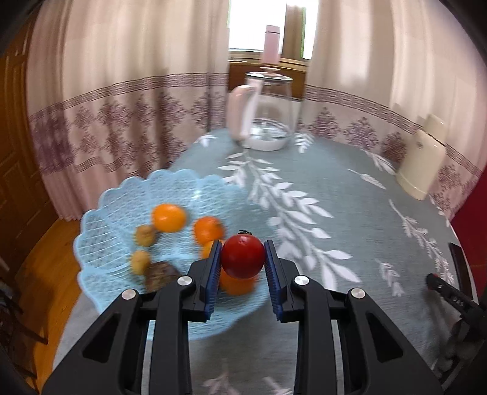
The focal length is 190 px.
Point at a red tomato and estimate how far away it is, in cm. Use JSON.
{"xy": [242, 257], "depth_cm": 10.6}
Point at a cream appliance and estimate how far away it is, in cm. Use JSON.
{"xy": [259, 111], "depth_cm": 40.7}
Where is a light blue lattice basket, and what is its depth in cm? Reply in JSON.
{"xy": [103, 247], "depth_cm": 16.4}
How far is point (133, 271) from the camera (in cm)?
16.8
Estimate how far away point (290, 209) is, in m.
0.297
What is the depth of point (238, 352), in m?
0.133
